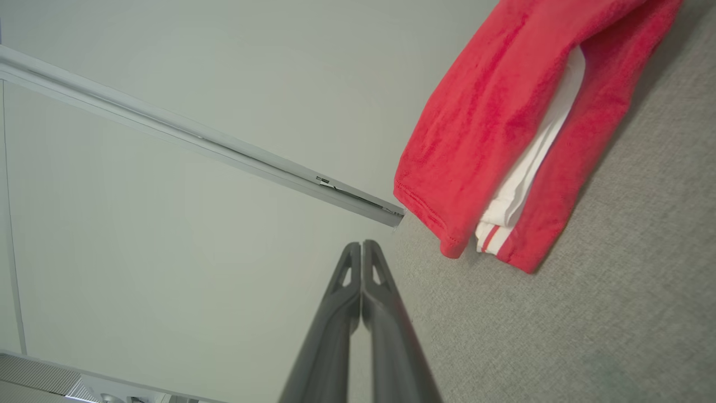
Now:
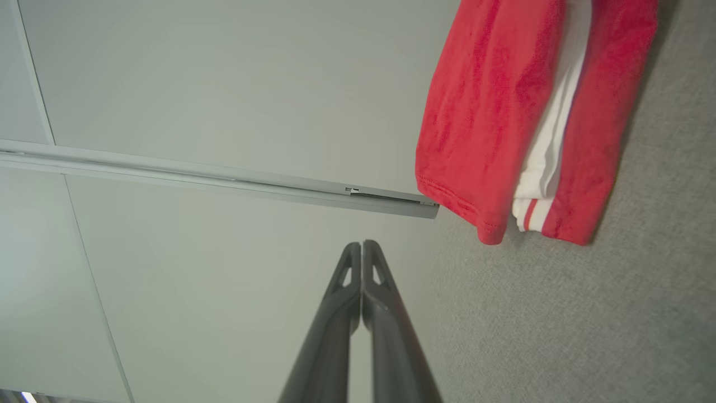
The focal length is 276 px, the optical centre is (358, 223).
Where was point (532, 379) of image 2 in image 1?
[460, 383]
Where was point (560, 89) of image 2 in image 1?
[541, 137]
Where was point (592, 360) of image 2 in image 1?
[515, 372]
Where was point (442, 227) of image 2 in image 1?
[403, 235]
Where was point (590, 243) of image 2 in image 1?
[535, 272]
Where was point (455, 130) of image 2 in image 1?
[441, 148]
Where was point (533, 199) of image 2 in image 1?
[496, 225]
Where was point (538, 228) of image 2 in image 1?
[494, 251]
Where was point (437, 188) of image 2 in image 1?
[412, 197]
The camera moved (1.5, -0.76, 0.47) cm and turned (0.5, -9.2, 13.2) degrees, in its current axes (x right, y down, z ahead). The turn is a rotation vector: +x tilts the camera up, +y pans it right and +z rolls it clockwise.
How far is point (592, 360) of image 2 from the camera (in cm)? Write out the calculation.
In image 1: (515, 372)
Lens distortion: too large to triangulate
Estimated depth ~ 14.1 cm
